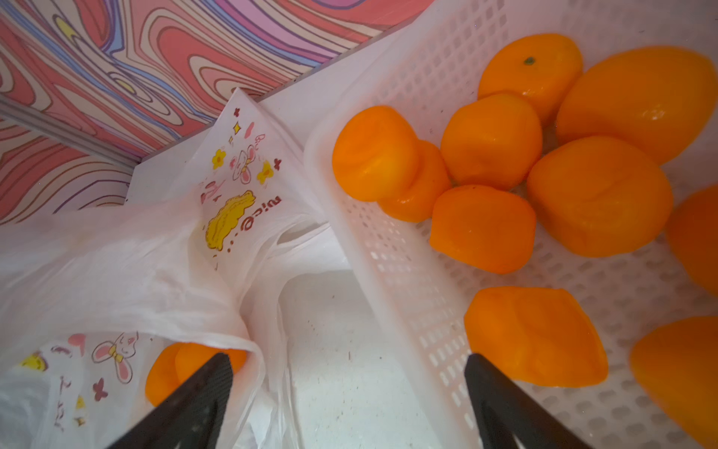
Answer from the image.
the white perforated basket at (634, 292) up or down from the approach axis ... Down
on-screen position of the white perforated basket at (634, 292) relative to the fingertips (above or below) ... Above
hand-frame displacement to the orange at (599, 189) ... Right by 15.1 cm, up by 3.8 cm, forward by 8.3 cm
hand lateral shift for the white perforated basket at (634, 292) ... Right by 20.6 cm
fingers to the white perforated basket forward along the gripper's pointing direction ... 8.1 cm
